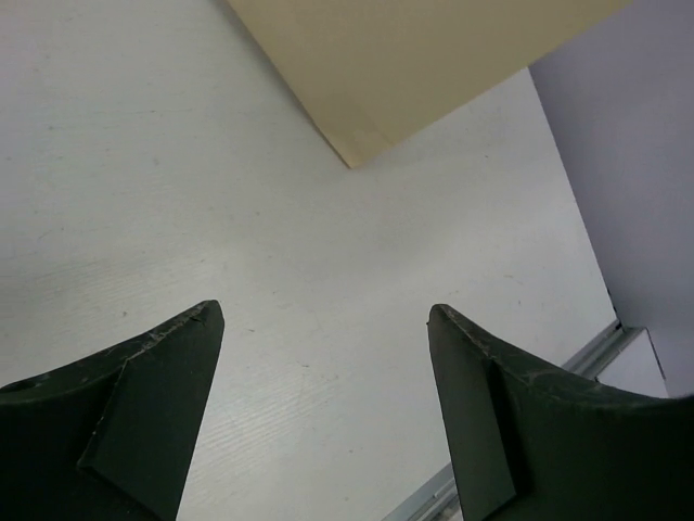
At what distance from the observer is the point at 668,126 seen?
1.977 ft

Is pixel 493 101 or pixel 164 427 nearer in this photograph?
pixel 164 427

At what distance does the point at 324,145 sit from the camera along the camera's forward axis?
16.58 inches

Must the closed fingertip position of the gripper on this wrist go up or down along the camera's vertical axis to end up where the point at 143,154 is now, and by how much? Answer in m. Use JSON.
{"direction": "up", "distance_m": 0.101}

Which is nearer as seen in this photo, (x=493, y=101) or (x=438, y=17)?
(x=438, y=17)

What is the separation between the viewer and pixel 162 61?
34.6 centimetres

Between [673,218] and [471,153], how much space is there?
0.349m

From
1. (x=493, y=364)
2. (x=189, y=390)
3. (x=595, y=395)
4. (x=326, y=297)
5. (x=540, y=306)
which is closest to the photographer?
(x=595, y=395)

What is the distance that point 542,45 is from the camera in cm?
29.2

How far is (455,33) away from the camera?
29.9 centimetres

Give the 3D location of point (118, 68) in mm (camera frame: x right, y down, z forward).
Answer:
(-170, -151, 326)

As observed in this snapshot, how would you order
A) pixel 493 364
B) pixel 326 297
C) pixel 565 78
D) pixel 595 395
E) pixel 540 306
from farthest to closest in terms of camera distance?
pixel 565 78 > pixel 540 306 > pixel 326 297 > pixel 493 364 > pixel 595 395

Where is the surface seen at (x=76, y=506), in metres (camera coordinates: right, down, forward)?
(-0.046, 0.043, 0.075)

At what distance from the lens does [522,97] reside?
2.118 feet

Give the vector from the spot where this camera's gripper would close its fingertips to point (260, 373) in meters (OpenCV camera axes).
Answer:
(-0.057, 0.071, 0.193)

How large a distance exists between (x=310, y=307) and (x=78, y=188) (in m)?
0.200

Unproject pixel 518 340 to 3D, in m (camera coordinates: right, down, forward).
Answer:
(0.225, 0.094, 0.529)

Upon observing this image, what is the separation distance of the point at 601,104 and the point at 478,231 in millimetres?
339

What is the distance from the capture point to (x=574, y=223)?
0.660 metres

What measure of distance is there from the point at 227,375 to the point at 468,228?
1.100 ft

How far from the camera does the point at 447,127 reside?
531mm

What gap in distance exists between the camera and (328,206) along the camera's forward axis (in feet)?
1.343

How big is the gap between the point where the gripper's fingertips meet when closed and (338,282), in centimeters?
25.1

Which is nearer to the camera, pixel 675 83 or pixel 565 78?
pixel 675 83

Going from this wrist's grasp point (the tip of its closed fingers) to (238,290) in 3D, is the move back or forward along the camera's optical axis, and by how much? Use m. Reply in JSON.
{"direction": "forward", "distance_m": 0.196}

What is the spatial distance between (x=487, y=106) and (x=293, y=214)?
363mm

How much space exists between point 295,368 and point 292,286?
0.231 ft
